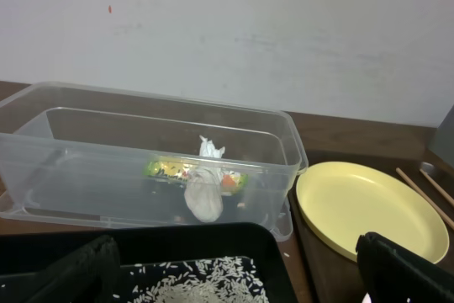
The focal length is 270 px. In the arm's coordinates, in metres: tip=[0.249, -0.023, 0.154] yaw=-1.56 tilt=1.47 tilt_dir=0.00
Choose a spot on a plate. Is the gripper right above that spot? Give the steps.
Plate: at (356, 201)
Going straight down, the gripper lands: below the picture
Gap right in the picture ≈ 0.192 m
Gap up in the picture ≈ 0.223 m
Picture right, in the arm's axes = (cos(yaw), sin(yaw)) = (cos(-1.56), sin(-1.56)) = (0.011, -1.000)
Picture up, in the arm's axes = (-sin(yaw), cos(yaw)) = (1.000, 0.011)
Move = gap right × picture right + gap up × picture up = 0.192 × (0.011, -1.000) + 0.223 × (1.000, 0.011) = (0.225, -0.190) m
New position = tip + move = (0.249, -0.023) + (0.225, -0.190) = (0.474, -0.213) m
Distance to move = √(0.225² + (-0.190)²) = 0.294 m
Lined up (within 0.02 m)? 0.294 ≥ 0.02, so no
